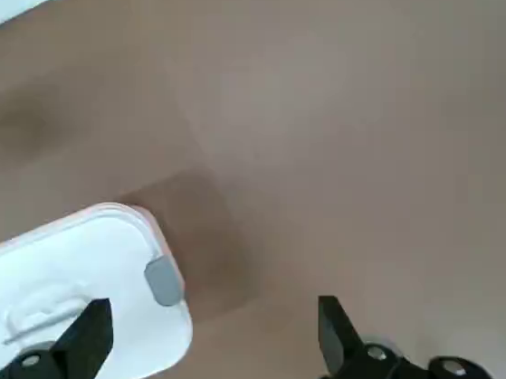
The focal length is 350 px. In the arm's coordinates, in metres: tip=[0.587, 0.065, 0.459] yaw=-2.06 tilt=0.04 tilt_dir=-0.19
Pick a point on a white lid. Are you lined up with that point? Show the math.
White lid: at (15, 294)
Where the gripper would land: (236, 186)
Gap right in the picture ≈ -0.289 m
Gap up in the picture ≈ -0.122 m
Picture right, in the arm's axes = (cos(yaw), sin(yaw)) = (cos(-2.06), sin(-2.06)) = (-0.470, -0.883)
Picture up, in the arm's axes = (-sin(yaw), cos(yaw)) = (0.883, -0.470)
Move = gap right × picture right + gap up × picture up = -0.289 × (-0.470, -0.883) + (-0.122) × (0.883, -0.470) = (0.028, 0.313) m
Target = tip + move = (0.587, 0.065) + (0.028, 0.313) = (0.615, 0.378) m
Distance to move = √(0.028² + 0.313²) = 0.314 m
Lined up (within 0.02 m)? 0.314 ≥ 0.02, so no
